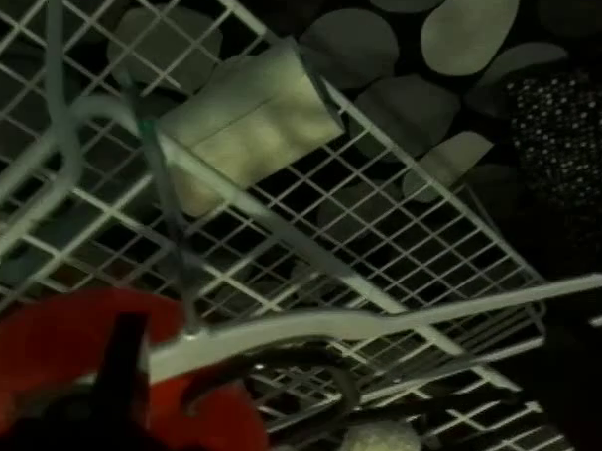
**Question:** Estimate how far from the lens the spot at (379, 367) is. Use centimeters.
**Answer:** I'd say 33.7 cm.

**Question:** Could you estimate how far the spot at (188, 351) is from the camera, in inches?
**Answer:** About 8.0 in from the camera.

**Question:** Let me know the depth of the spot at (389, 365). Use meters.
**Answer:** It's roughly 0.339 m from the lens.

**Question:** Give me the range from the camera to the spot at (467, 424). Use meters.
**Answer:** Approximately 0.405 m.

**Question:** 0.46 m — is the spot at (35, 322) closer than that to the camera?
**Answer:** Yes

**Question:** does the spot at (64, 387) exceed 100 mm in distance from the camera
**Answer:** Yes

